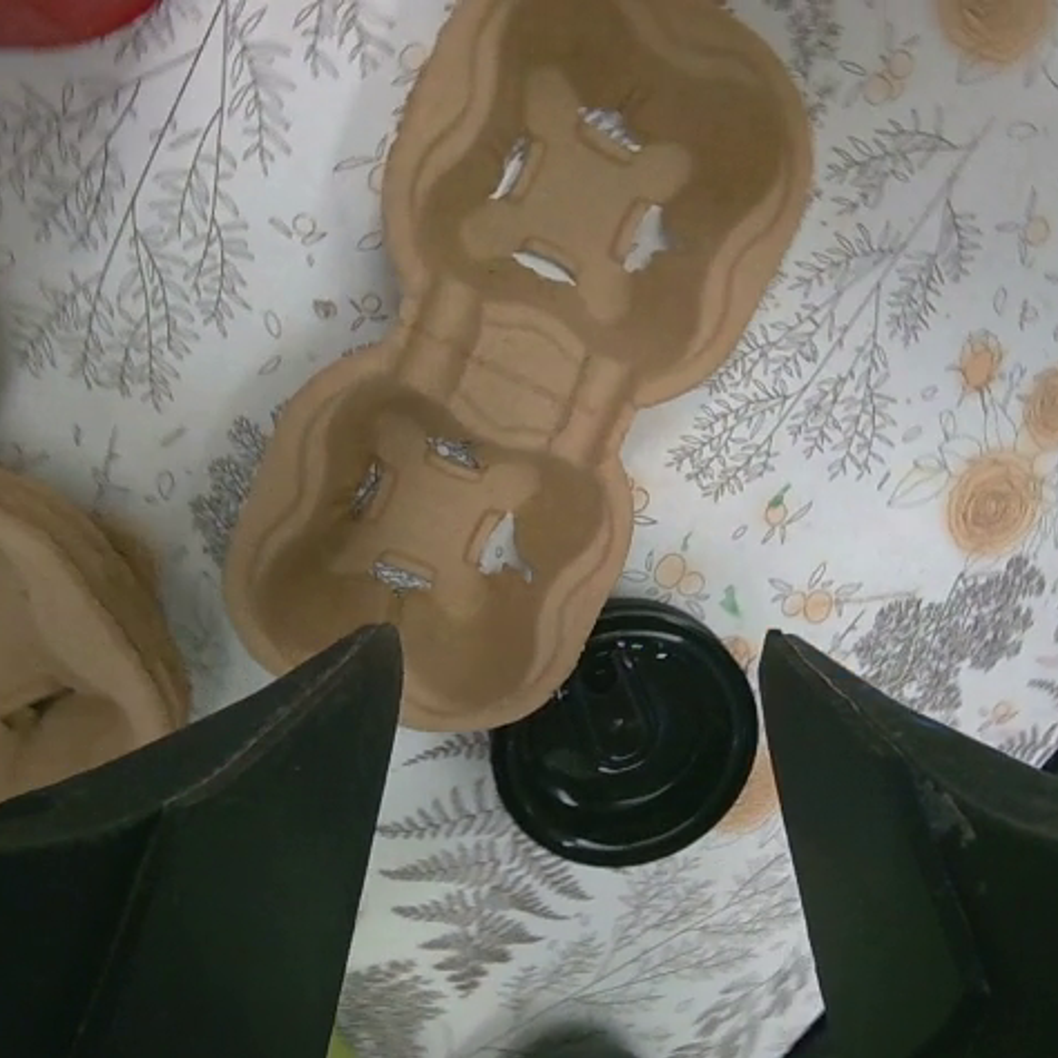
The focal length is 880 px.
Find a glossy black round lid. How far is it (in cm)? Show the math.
Pixel: (632, 764)
Opposite edges: (545, 846), (722, 645)
Size in pixels = sqrt((722 - 545)^2 + (846 - 645)^2) = 268 px
Actual size ≈ 8.8 cm
Distance = focal length * actual size / size in pixels = 880 * 8.8 / 268 = 28.9 cm
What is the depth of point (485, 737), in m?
0.316
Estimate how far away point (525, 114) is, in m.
0.255
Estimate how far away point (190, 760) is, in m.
0.087
